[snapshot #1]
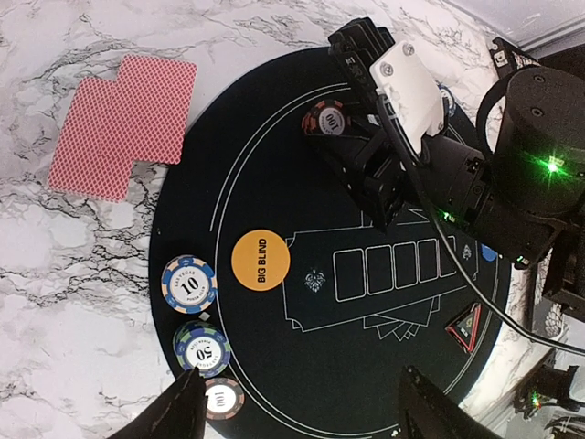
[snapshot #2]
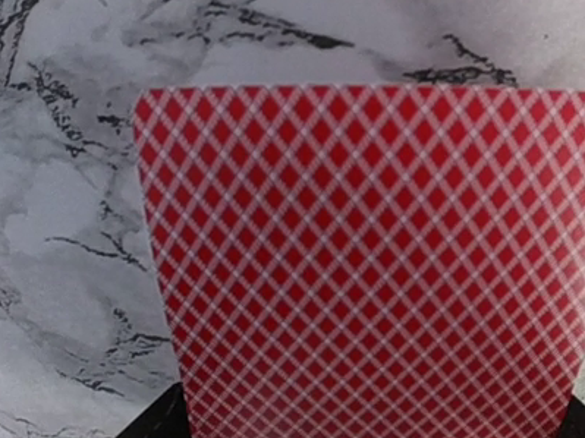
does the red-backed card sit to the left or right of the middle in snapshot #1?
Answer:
left
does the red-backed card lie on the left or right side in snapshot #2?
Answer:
right
